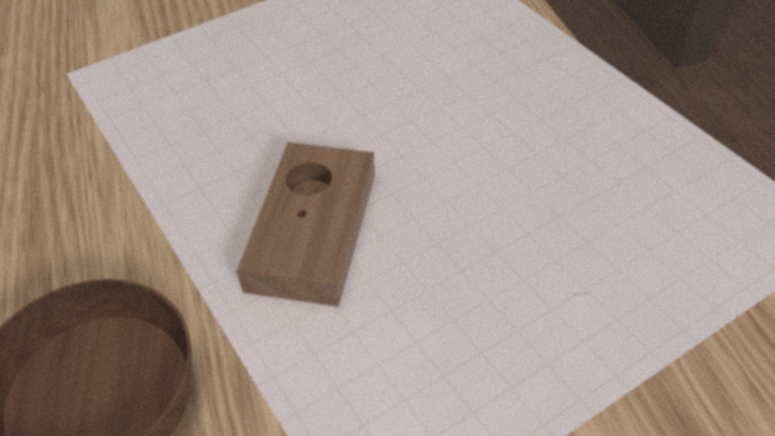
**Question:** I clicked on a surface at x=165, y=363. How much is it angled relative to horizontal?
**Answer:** 0°

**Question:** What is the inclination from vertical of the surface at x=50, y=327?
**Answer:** 14°

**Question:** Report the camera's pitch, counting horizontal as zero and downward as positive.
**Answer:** 49°

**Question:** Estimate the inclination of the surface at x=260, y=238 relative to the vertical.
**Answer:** 90°

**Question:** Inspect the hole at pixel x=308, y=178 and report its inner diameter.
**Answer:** 20 mm

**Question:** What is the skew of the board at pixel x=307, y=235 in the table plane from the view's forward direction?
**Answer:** 12°

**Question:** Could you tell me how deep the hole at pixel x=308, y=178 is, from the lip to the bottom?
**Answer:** 12 mm

